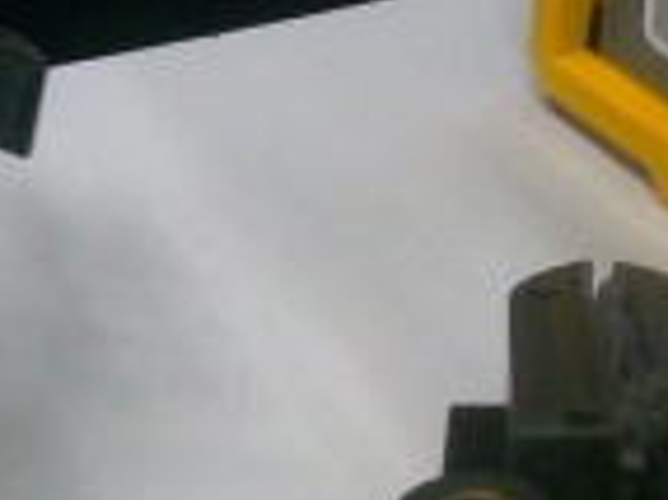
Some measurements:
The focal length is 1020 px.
i need the depth for pixel x=348, y=268
Use inches. Roughly is fine. Don't use digits. twelve inches
am i right that pixel x=105, y=362 is further from camera than pixel x=338, y=77
Write 1 for yes and 0 for no. 0
Out of pixel x=632, y=39 and pixel x=123, y=357, which one is the farther away? pixel x=632, y=39
